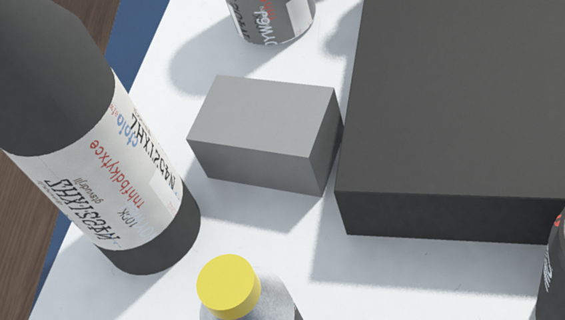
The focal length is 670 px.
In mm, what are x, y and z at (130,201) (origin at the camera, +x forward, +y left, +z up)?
(410, 93, -26)

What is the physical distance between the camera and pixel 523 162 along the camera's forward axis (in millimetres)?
395

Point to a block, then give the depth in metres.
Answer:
(268, 134), 0.459 metres

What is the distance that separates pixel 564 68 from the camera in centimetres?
42.7

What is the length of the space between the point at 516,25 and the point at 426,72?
0.071 m

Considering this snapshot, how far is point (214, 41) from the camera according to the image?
60.0 cm

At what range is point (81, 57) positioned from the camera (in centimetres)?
34.0

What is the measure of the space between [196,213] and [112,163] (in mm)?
115

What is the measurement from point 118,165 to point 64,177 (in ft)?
0.099

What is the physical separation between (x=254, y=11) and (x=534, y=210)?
274 mm

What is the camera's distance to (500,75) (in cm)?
43.5

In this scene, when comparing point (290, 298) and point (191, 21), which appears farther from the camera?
point (191, 21)

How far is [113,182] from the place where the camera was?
0.392 metres

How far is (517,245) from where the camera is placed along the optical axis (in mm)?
427

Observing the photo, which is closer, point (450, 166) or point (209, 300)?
point (209, 300)

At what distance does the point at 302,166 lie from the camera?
17.81 inches

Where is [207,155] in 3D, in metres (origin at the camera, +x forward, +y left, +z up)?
(0.483, 0.054, 0.004)

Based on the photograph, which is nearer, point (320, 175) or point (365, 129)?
point (365, 129)
